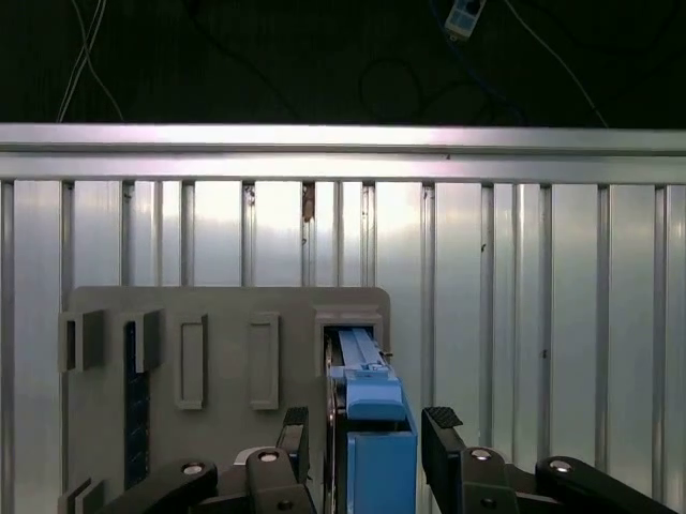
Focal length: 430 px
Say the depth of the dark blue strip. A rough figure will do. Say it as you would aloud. Twenty-six centimetres
